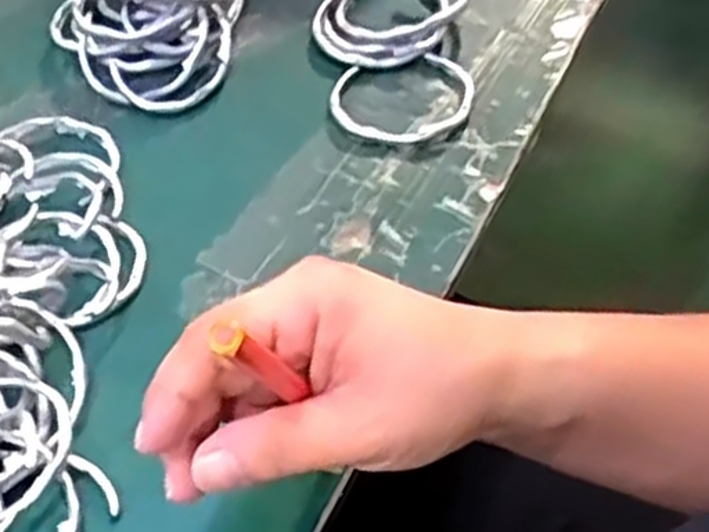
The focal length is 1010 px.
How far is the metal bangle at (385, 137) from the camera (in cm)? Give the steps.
Opposite edges: (330, 116), (474, 90)
True size ~ 7.1 cm
Size in pixels = sqrt((474 - 330)**2 + (116 - 90)**2) = 146 px
Distance = focal length * true size / size in pixels = 1010 * 7.1 / 146 = 49.1 cm
